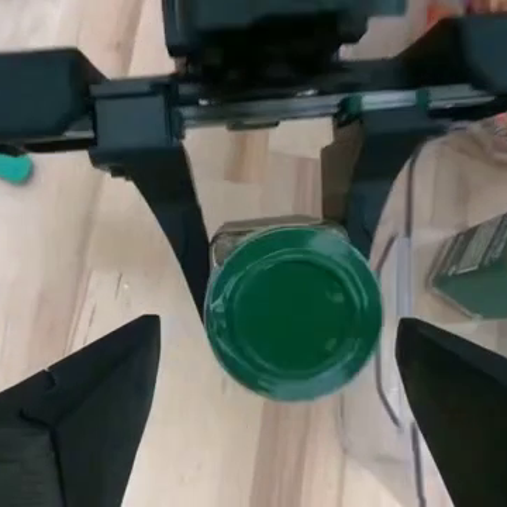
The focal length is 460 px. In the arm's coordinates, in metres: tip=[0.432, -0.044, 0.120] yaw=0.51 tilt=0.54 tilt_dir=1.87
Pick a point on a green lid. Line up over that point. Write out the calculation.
Green lid: pixel (292, 313)
Spot straight below the gripper: (278, 331)
Offset right in the image ~ 0.004 m
Offset up in the image ~ 0.005 m
Image right, in the arm's axes = (cos(yaw), sin(yaw)) = (cos(0.51), sin(0.51)) = (0.873, 0.488)
Image up, in the arm's axes = (-sin(yaw), cos(yaw)) = (-0.488, 0.873)
Move = offset right * image right + offset up * image up = 0.004 * (0.873, 0.488) + 0.005 * (-0.488, 0.873) = (0.001, 0.006) m
Target = tip + move = (0.432, -0.044) + (0.001, 0.006) = (0.433, -0.038) m
Distance to move = sqrt(0.001**2 + 0.006**2) = 0.006 m
Lined up already (within 0.02 m)? 0.006 < 0.02, so yes
